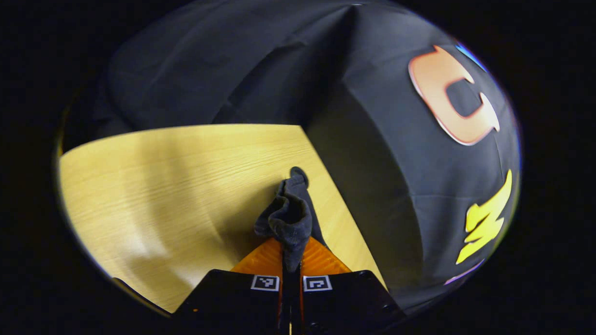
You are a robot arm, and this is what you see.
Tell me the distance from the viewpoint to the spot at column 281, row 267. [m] 0.077 metres
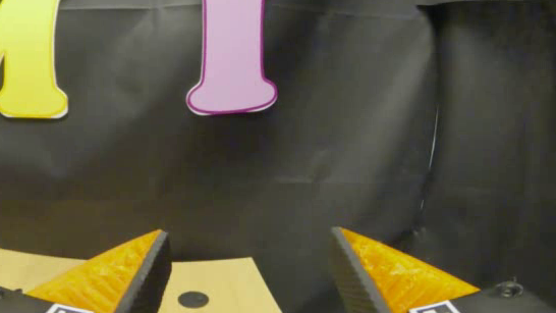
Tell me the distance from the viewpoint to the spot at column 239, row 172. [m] 0.630 metres
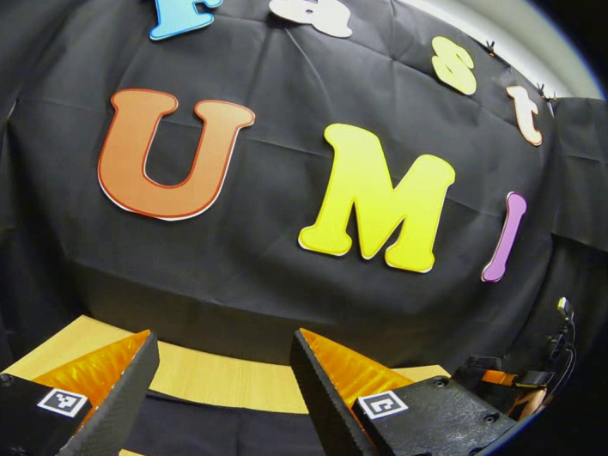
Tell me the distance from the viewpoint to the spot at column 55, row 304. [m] 0.419 metres
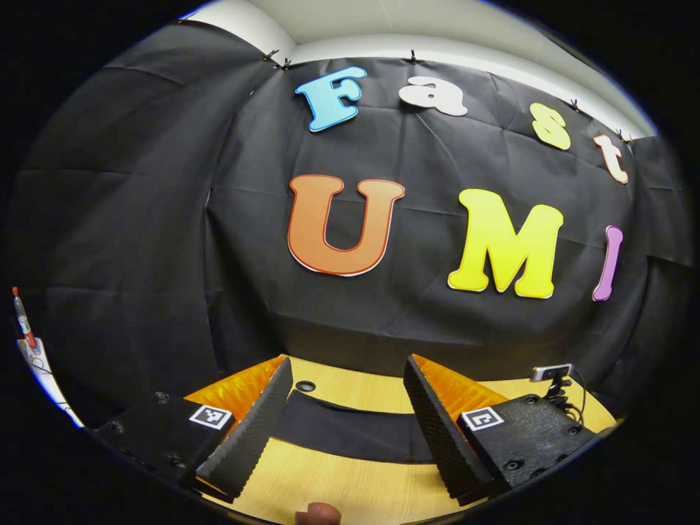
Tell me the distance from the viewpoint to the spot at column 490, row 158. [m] 0.501 metres
